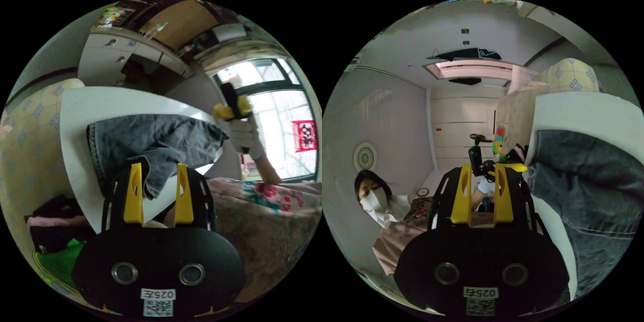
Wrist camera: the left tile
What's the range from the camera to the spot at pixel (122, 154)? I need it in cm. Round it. 21 cm
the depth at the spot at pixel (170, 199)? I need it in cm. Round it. 31 cm
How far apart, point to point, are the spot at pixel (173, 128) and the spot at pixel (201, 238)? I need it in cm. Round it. 36 cm
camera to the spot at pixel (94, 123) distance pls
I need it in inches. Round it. 6 in
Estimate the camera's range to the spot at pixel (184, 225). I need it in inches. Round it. 2 in
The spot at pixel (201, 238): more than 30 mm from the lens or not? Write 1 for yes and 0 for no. 1
